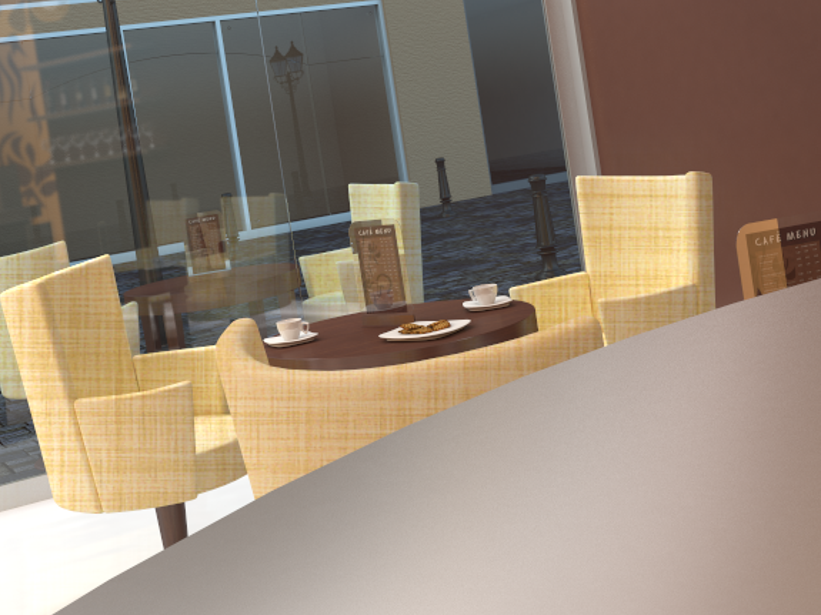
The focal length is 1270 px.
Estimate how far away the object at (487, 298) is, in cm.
403.7
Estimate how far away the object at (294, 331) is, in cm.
391.8
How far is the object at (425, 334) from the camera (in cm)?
370.7
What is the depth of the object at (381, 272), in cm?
397.4
